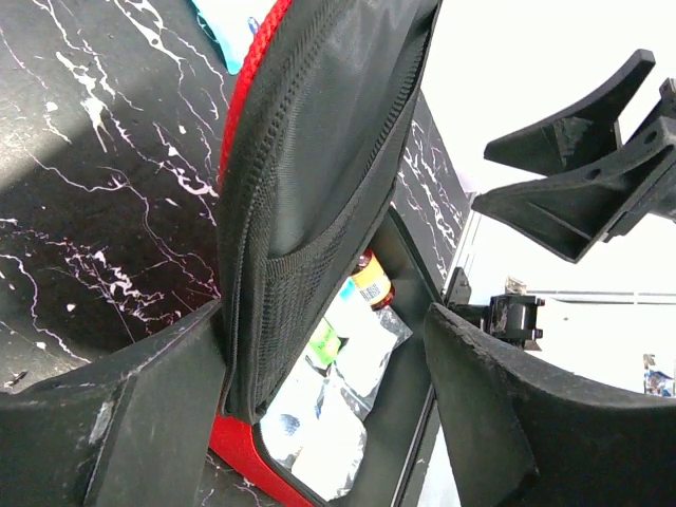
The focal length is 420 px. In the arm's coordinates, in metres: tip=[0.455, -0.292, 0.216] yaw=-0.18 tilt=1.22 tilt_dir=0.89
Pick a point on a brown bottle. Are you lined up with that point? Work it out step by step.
Brown bottle: pixel (374, 284)
Spot straight below the gripper: (307, 308)
Gap right in the picture ≈ 0.257 m
Gap up in the picture ≈ 0.018 m
Picture right, in the arm's axes = (cos(yaw), sin(yaw)) = (cos(-0.18), sin(-0.18)) = (0.984, -0.179)
Picture up, in the arm's axes = (-sin(yaw), cos(yaw)) = (0.179, 0.984)
Move = gap right × picture right + gap up × picture up = 0.257 × (0.984, -0.179) + 0.018 × (0.179, 0.984) = (0.256, -0.028) m
Goal = tip + move = (0.455, -0.292) + (0.256, -0.028) = (0.711, -0.320) m
Distance to move = √(0.256² + (-0.028)²) = 0.258 m
Lined up (within 0.02 m)? 0.258 ≥ 0.02, so no
